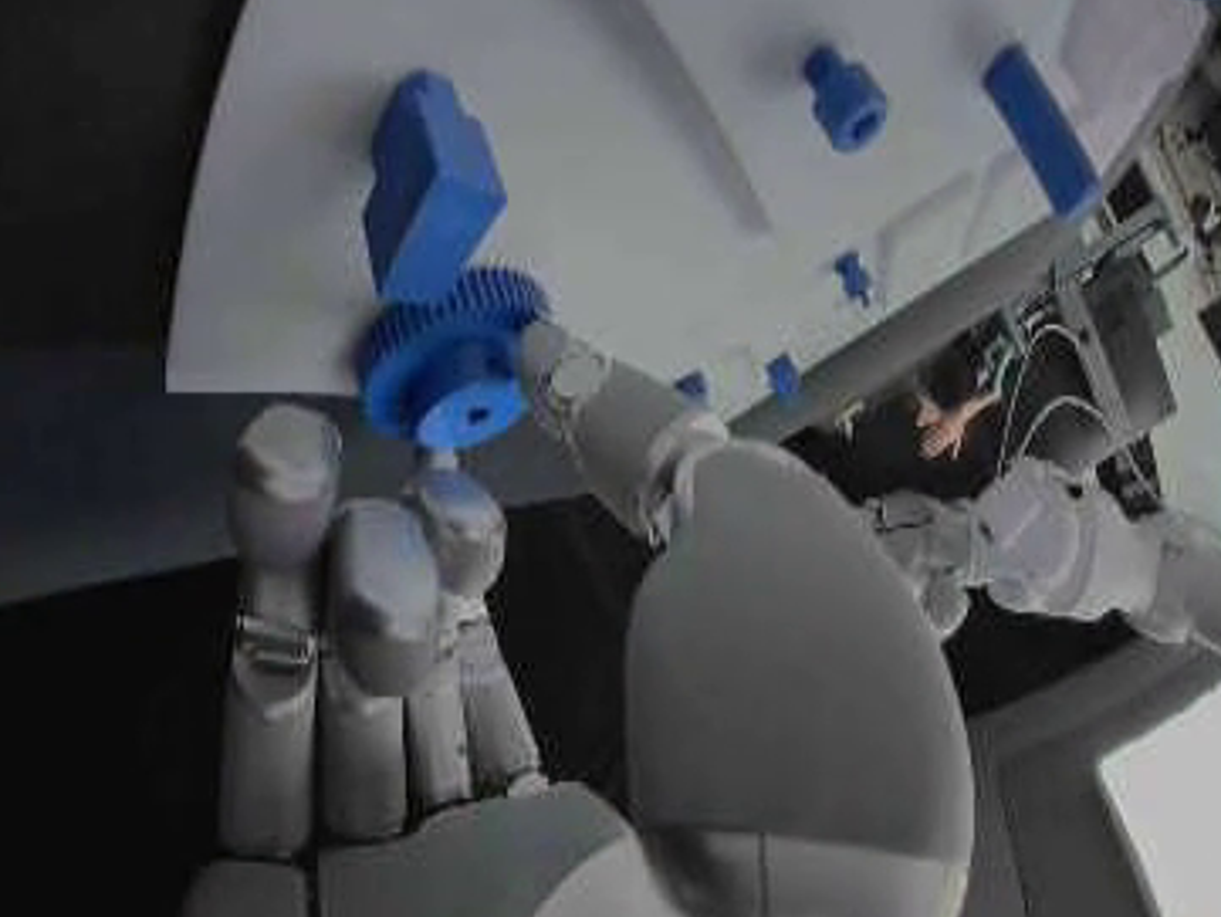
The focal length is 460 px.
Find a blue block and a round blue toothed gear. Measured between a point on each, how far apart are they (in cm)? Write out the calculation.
Blue block: pixel (434, 197), depth: about 5.3 cm
Round blue toothed gear: pixel (427, 373), depth: about 11.8 cm
Offset in the image plane: about 1.8 cm
Depth offset = 11.8 - 5.3 = 6.5 cm
Total distance = sqrt(offset in the image plane^2 + depth offset^2) = sqrt(1.8^2 + 6.5^2) = 6.7 cm
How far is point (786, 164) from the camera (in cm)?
8.8
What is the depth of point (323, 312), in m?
0.10
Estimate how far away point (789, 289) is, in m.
0.19
